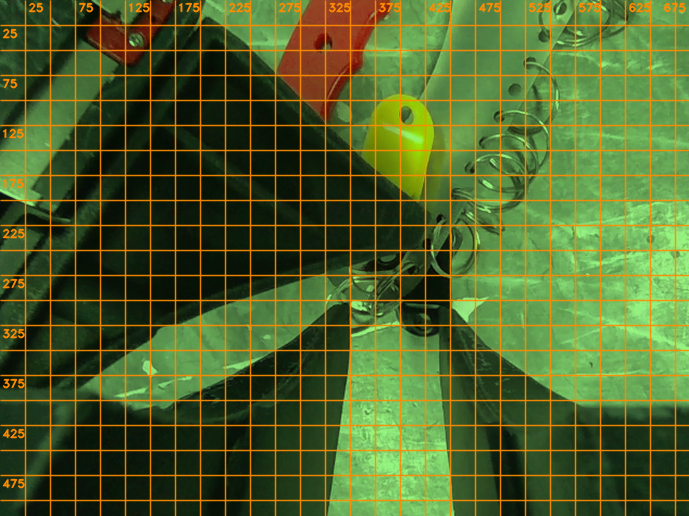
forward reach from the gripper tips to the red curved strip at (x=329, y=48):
9 cm
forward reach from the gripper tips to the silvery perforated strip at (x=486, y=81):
8 cm
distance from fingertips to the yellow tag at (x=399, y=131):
6 cm
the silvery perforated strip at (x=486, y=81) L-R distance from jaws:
right: 3 cm
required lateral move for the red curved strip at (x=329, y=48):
left
